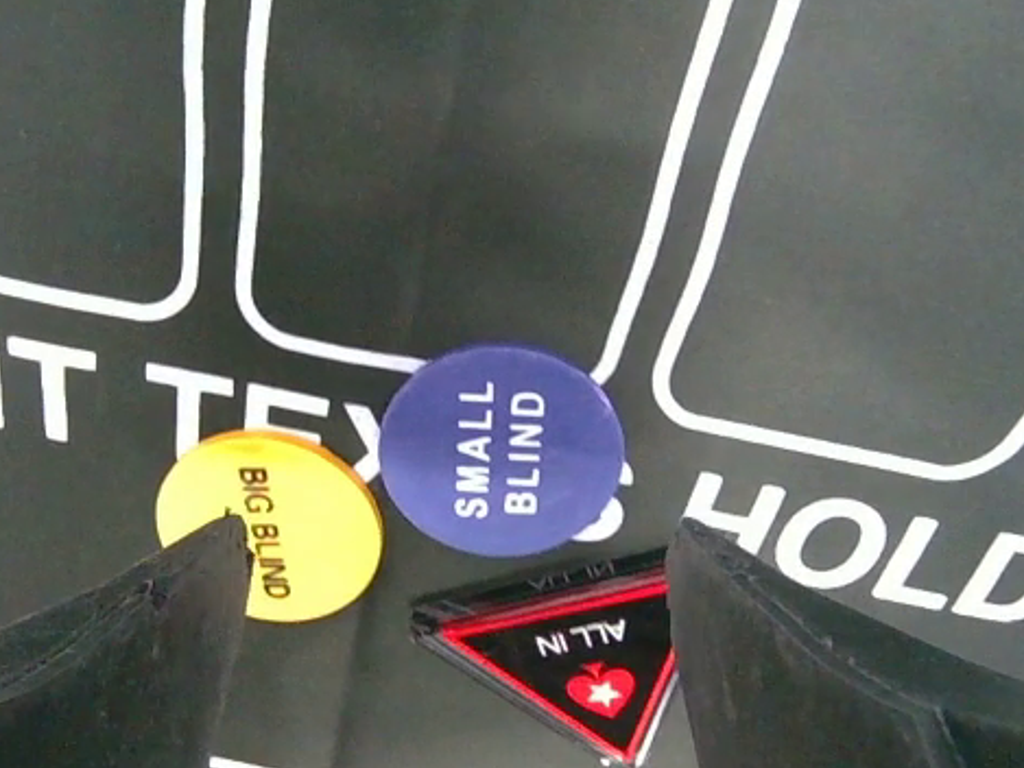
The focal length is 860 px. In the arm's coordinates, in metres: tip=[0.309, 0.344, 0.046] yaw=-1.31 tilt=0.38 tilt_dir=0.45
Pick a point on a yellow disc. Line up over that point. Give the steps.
Yellow disc: pixel (313, 518)
Spot straight below the gripper: (463, 469)
Offset right in the picture ≈ -0.032 m
Offset up in the picture ≈ -0.013 m
Picture right, in the arm's axes = (cos(yaw), sin(yaw)) = (cos(-1.31), sin(-1.31)) = (0.258, -0.966)
Picture up, in the arm's axes = (-sin(yaw), cos(yaw)) = (0.966, 0.258)
Move = offset right · picture right + offset up · picture up = -0.032 · (0.258, -0.966) + (-0.013) · (0.966, 0.258) = (-0.021, 0.028) m
Target = tip + move = (0.309, 0.344) + (-0.021, 0.028) = (0.288, 0.372) m
Length of the move = √((-0.021)² + 0.028²) = 0.035 m
Lined up before the move (within 0.02 m)? 0.035 ≥ 0.02, so no
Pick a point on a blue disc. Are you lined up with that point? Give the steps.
Blue disc: pixel (501, 441)
Spot straight below the gripper: (463, 469)
Offset right in the picture ≈ 0.007 m
Offset up in the picture ≈ 0.006 m
Picture right, in the arm's axes = (cos(yaw), sin(yaw)) = (cos(-1.31), sin(-1.31)) = (0.258, -0.966)
Picture up, in the arm's axes = (-sin(yaw), cos(yaw)) = (0.966, 0.258)
Move = offset right · picture right + offset up · picture up = 0.007 · (0.258, -0.966) + 0.006 · (0.966, 0.258) = (0.008, -0.005) m
Target = tip + move = (0.309, 0.344) + (0.008, -0.005) = (0.317, 0.339) m
Length of the move = √(0.008² + (-0.005)²) = 0.009 m
Lined up (within 0.02 m)? 0.009 < 0.02, so yes
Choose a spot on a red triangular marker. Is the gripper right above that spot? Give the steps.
Red triangular marker: pixel (570, 646)
Spot straight below the gripper: (463, 469)
Offset right in the picture ≈ 0.024 m
Offset up in the picture ≈ -0.043 m
Picture right, in the arm's axes = (cos(yaw), sin(yaw)) = (cos(-1.31), sin(-1.31)) = (0.258, -0.966)
Picture up, in the arm's axes = (-sin(yaw), cos(yaw)) = (0.966, 0.258)
Move = offset right · picture right + offset up · picture up = 0.024 · (0.258, -0.966) + (-0.043) · (0.966, 0.258) = (-0.035, -0.034) m
Target = tip + move = (0.309, 0.344) + (-0.035, -0.034) = (0.274, 0.310) m
Length of the move = √((-0.035)² + (-0.034)²) = 0.049 m
Lined up (within 0.02 m)? 0.049 ≥ 0.02, so no
